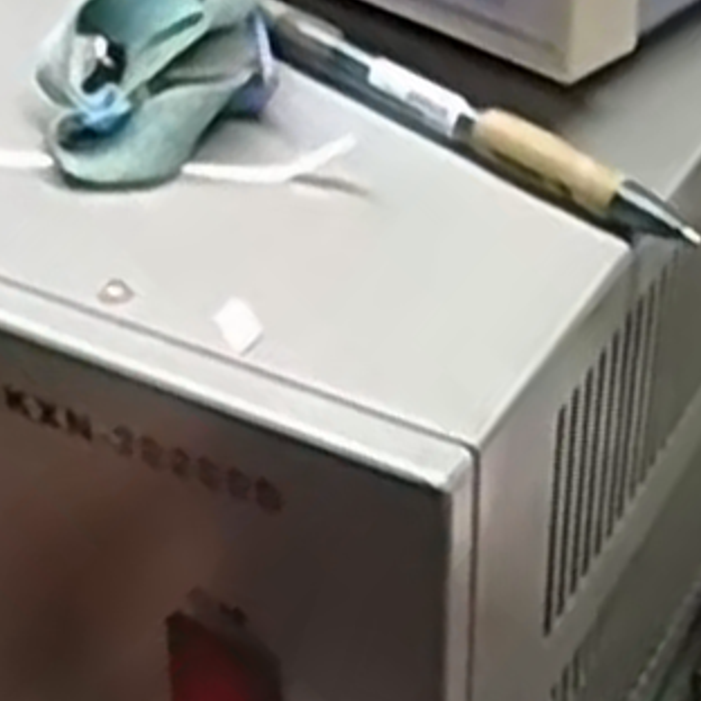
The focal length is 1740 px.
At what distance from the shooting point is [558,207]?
368 millimetres

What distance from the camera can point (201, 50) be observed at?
399 millimetres

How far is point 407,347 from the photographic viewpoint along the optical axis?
0.33 m

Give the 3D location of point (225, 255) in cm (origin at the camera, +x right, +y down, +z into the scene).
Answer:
(-2.6, -2.0, 35.9)

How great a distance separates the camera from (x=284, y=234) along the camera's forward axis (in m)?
0.36

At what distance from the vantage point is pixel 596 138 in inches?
15.62

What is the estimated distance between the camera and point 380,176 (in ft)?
1.24

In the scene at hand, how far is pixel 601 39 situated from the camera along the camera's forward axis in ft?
1.24

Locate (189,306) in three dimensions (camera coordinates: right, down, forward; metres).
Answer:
(-0.032, -0.009, 0.346)

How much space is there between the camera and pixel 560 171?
1.211ft

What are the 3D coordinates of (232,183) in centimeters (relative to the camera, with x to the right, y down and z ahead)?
(-2.6, -3.7, 38.2)

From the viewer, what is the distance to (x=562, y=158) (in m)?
0.37
